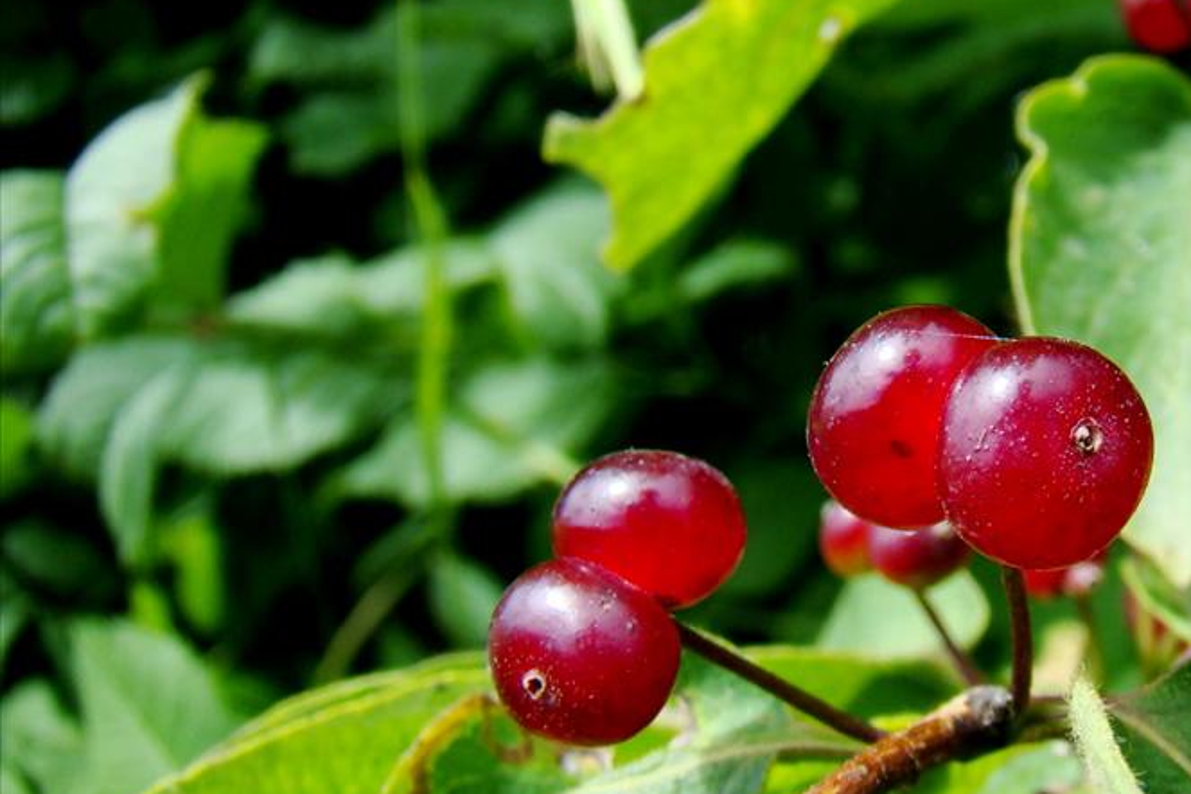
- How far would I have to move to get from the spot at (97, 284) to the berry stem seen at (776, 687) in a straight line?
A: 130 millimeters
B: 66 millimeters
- B
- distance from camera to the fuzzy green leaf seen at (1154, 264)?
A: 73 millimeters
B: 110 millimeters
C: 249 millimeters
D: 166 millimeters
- B
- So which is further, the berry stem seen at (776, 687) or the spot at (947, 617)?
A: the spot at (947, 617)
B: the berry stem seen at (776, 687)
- A
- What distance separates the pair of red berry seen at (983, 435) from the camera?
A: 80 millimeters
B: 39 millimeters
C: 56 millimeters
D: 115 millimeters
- A
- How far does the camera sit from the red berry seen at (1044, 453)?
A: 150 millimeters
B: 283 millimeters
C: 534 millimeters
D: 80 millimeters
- D
